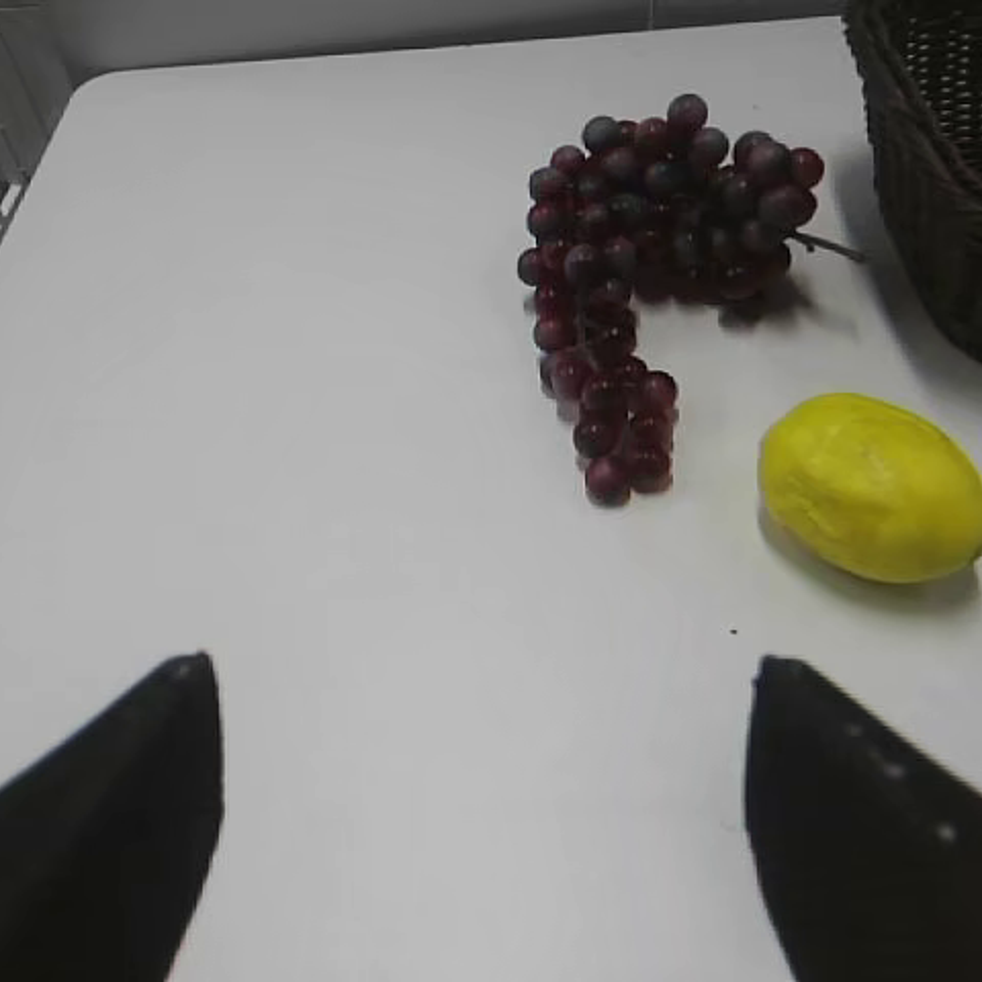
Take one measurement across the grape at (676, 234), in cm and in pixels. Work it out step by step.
True span ≈ 14.9 cm
Edges: (548, 394), (760, 131)
Span in pixels = √((760 − 548)² + (394 − 131)²) = 338 px
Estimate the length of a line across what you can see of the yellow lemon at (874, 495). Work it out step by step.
True span ≈ 6.2 cm
Edges: (839, 567), (915, 413)
Span in pixels = √((915 − 839)² + (567 − 413)²) = 172 px
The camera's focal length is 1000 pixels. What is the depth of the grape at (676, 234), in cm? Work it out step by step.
Depth = focal length × true span / span in pixels = 1000 × 14.9 / 338 = 44.1 cm
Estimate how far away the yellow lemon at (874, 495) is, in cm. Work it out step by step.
Depth = focal length × true span / span in pixels = 1000 × 6.2 / 172 = 36.0 cm
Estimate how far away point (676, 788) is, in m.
0.341
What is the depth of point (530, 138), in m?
0.589
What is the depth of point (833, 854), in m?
0.095
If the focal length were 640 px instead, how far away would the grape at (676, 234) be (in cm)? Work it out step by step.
Depth = focal length × true span / span in pixels = 640 × 14.9 / 338 = 28.2 cm
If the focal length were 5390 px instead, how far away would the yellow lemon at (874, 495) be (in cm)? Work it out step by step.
Depth = focal length × true span / span in pixels = 5390 × 6.2 / 172 = 194.3 cm
